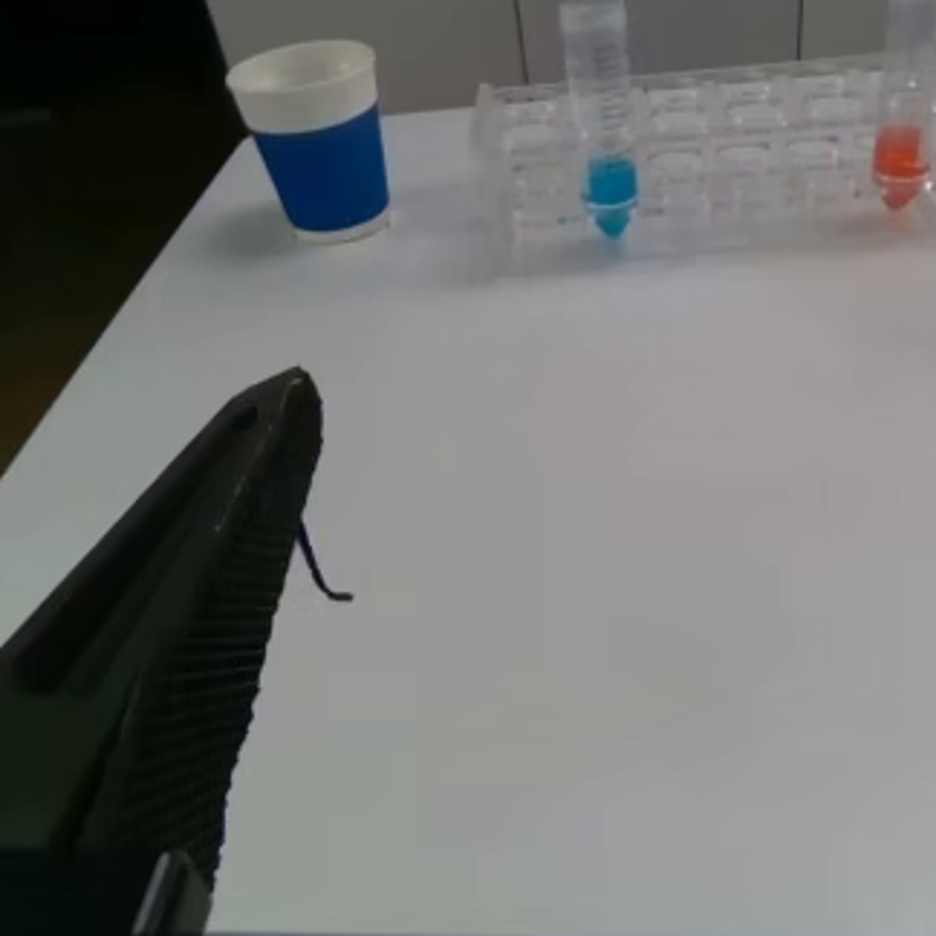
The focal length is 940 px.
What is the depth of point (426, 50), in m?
1.299
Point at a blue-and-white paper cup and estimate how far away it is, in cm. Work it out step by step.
Position in the image: (304, 91)
Edge pixels: (298, 43), (319, 241)
Span in pixels = sqrt((319 - 298)**2 + (241 - 43)**2) = 199 px
Actual span ~ 10.7 cm
Depth = focal length * actual span / span in pixels = 940 * 10.7 / 199 = 50.5 cm
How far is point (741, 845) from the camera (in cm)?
24.8
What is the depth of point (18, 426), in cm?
172.5
